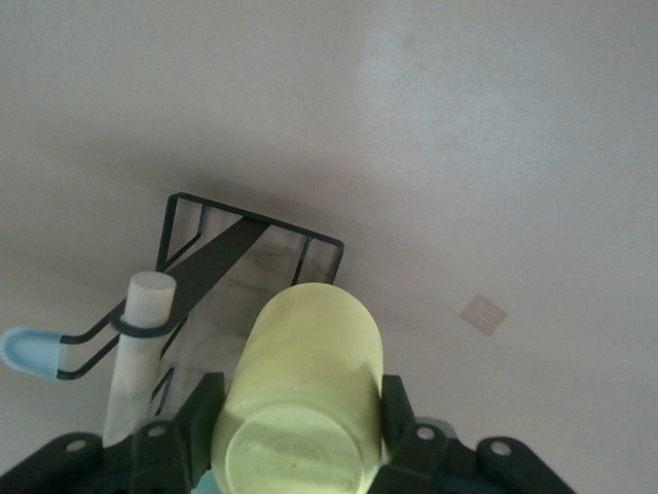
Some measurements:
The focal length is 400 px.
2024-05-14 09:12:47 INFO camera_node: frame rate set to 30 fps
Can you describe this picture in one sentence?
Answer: Black gripper fingers hold a pale yellow cup over a light grey surface, next to a black wire rack with a white cylindrical object and a light blue tip.
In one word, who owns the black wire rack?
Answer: Unknown
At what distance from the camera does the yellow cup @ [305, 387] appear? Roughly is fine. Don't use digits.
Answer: twelve centimetres
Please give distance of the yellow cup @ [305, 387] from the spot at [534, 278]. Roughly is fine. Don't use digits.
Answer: twenty-four centimetres
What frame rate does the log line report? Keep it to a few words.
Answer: 30 fps
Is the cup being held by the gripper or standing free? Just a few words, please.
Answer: Held between the gripper's fingers.
